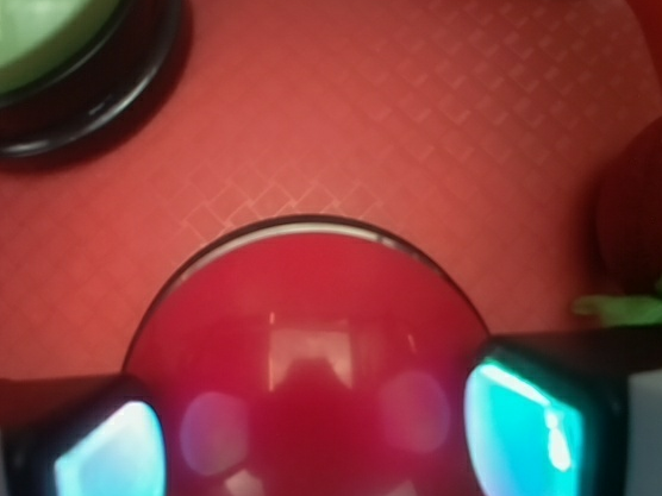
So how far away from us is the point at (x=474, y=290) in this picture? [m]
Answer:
The camera is 0.109 meters from the point at (x=474, y=290).
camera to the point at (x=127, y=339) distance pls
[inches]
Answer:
Roughly 3.8 inches from the viewpoint.
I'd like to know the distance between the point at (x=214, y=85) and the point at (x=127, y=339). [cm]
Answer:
About 7.3 centimeters.
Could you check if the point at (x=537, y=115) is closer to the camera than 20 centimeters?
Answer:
Yes
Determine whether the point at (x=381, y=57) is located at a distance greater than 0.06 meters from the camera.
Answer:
Yes
